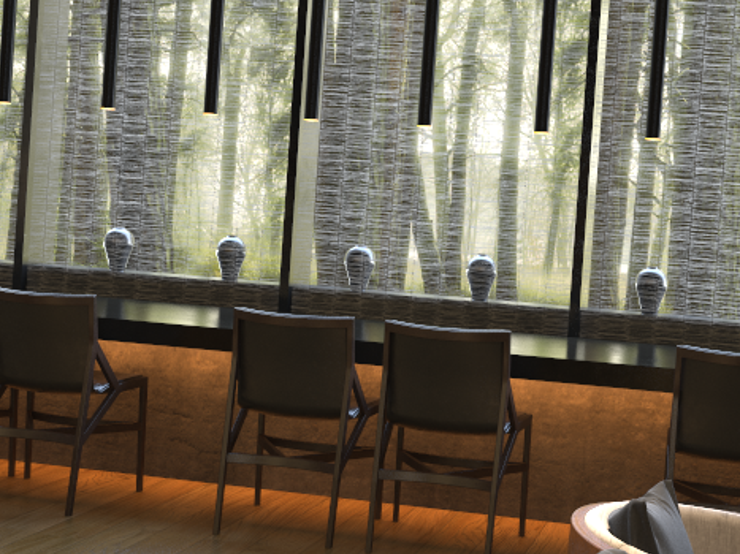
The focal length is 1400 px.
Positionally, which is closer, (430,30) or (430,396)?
(430,396)

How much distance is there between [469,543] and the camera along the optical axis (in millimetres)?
5241

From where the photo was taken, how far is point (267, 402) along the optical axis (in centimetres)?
523

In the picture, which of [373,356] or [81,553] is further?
[373,356]

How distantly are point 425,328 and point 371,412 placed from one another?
56cm

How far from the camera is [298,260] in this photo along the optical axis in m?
7.28

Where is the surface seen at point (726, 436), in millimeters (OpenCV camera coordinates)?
(1228, 549, 4784)

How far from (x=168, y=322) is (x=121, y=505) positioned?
0.77 meters

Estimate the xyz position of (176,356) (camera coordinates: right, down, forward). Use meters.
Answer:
(-0.83, 0.34, 6.11)

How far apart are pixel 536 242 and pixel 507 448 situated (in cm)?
1502

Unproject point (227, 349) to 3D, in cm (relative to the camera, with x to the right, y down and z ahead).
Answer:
(-57, 29, 568)

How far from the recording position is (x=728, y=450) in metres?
4.79

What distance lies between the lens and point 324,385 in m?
5.16

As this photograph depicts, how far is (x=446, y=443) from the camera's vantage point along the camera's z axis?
19.0 feet

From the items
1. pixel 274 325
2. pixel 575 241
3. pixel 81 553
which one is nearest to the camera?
pixel 81 553

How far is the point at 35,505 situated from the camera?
5.46 m

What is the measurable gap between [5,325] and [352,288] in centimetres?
217

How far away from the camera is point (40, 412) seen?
5880 millimetres

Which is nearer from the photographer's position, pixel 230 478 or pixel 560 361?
pixel 560 361

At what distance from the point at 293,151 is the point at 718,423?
311 cm

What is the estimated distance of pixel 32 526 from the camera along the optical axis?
202 inches

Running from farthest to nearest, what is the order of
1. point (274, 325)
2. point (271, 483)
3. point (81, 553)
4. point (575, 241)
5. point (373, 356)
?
point (575, 241) → point (271, 483) → point (373, 356) → point (274, 325) → point (81, 553)

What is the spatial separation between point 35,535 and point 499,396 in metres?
1.70
